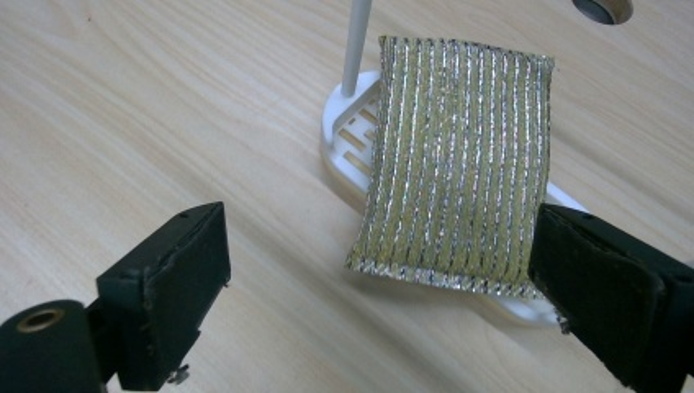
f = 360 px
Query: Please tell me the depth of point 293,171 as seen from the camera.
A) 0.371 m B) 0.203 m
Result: B) 0.203 m
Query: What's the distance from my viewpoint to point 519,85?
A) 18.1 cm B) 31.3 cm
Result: A) 18.1 cm
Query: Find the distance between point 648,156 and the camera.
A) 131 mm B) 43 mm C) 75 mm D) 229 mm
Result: D) 229 mm
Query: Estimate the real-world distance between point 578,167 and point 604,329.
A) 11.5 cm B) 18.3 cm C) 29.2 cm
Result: B) 18.3 cm
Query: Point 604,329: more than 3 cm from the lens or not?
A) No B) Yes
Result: B) Yes
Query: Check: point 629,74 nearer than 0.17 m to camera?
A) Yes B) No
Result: B) No
